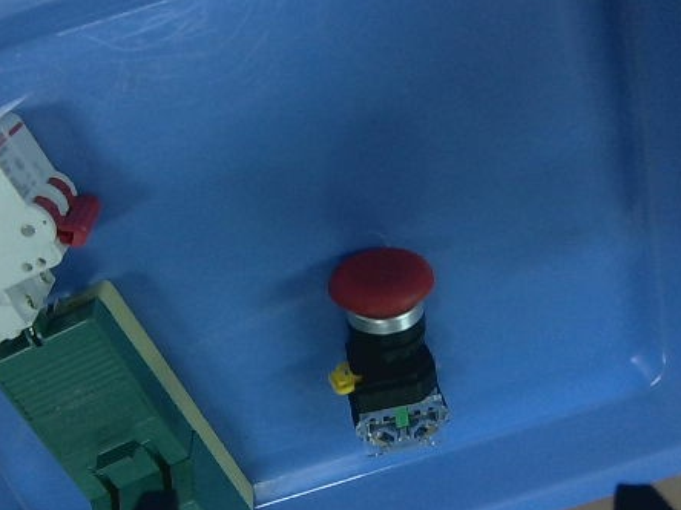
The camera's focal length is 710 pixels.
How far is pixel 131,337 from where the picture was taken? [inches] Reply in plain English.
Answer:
In this image, the depth of pixel 131,337 is roughly 9.6 inches.
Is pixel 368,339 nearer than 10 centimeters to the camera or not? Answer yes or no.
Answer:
no
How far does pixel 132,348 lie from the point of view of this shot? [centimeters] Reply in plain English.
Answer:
The range from the camera to pixel 132,348 is 24.2 centimeters.
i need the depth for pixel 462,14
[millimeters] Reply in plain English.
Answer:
Pixel 462,14 sits 217 millimeters from the camera.
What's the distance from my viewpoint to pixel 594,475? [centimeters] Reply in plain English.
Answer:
Pixel 594,475 appears at a camera distance of 29.4 centimeters.
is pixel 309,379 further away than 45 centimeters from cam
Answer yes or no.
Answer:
no
